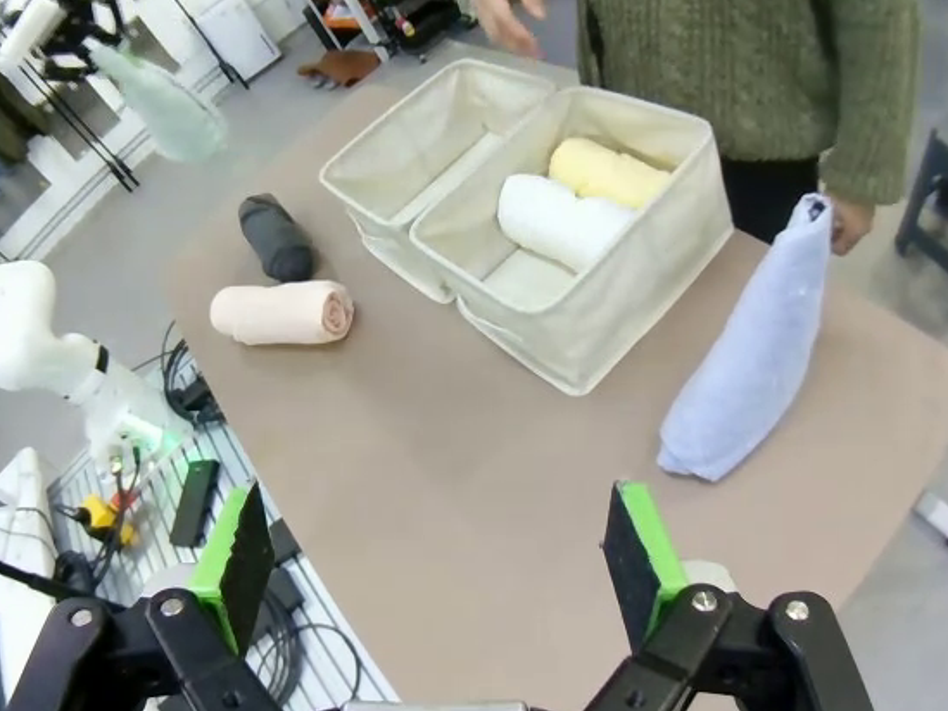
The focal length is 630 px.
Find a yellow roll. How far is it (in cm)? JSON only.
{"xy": [598, 171], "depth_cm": 68.0}
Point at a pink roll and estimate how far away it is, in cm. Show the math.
Location: (294, 313)
Edges: (282, 285), (282, 342)
Apparent size = 342 − 285 = 57 px
Actual size ≈ 7.5 cm
Depth = focal length × actual size ÷ apparent size = 630 × 7.5 ÷ 57 = 82.9 cm
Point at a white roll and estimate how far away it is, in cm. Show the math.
Location: (544, 218)
Edges: (544, 256), (572, 191)
Apparent size = √((572 − 544)² + (256 − 191)²) = 71 px
Actual size ≈ 8.2 cm
Depth = focal length × actual size ÷ apparent size = 630 × 8.2 ÷ 71 = 72.8 cm
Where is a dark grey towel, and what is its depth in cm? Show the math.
Location: (278, 240)
Edges: (256, 250), (299, 227)
Apparent size = √((299 − 256)² + (250 − 227)²) = 49 px
Actual size ≈ 7.4 cm
Depth = focal length × actual size ÷ apparent size = 630 × 7.4 ÷ 49 = 95.1 cm
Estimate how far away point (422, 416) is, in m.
0.692
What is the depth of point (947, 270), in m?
1.257
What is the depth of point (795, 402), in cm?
51.2
